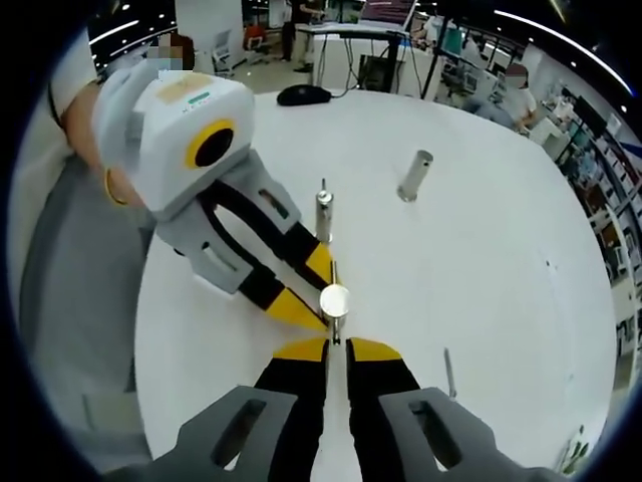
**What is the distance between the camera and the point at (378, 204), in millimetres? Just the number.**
237

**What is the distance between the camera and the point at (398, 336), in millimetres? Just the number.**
169

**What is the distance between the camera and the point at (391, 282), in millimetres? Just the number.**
193

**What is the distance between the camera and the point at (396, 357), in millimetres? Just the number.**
79

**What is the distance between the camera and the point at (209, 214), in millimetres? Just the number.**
113

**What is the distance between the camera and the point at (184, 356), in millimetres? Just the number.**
144

